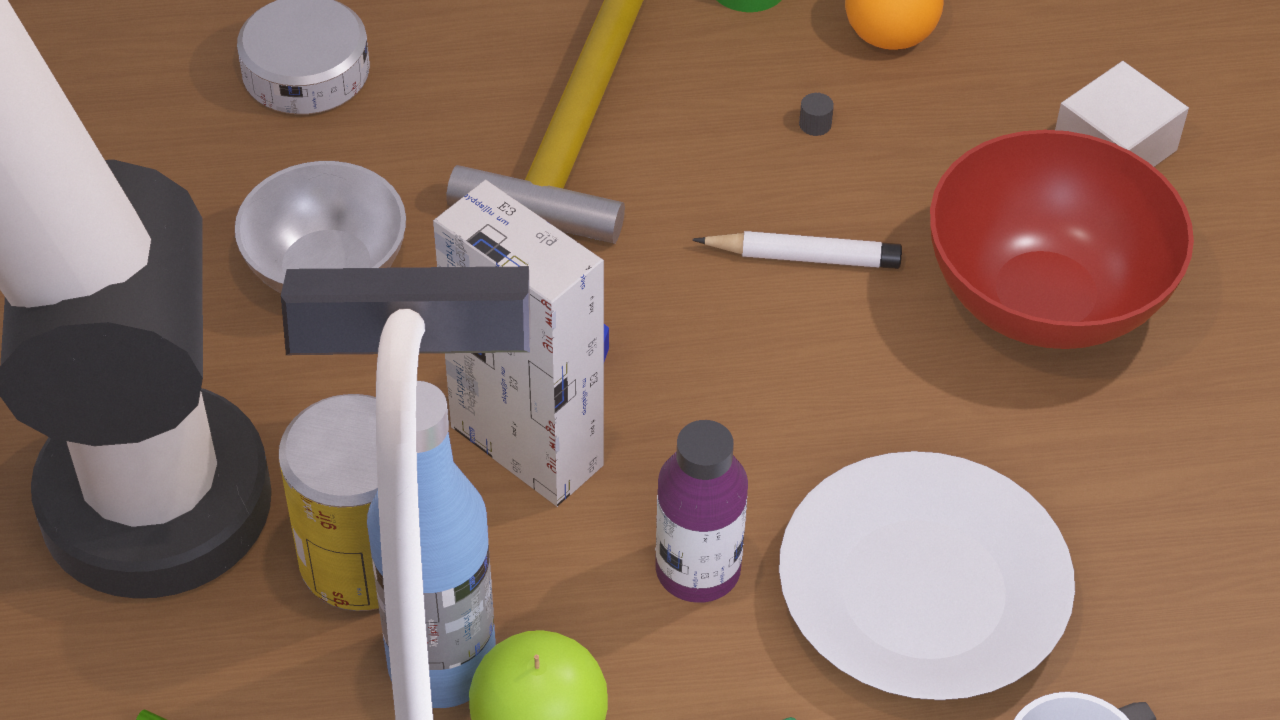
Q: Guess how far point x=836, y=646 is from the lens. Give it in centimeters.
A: It's roughly 126 cm from the lens.
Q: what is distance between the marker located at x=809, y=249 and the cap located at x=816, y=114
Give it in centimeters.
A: About 11 cm, straight-line.
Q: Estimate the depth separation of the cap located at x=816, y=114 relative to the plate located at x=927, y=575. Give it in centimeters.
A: The cap located at x=816, y=114 is 20 cm farther back.
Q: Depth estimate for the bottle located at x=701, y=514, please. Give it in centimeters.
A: Maybe 123 cm.
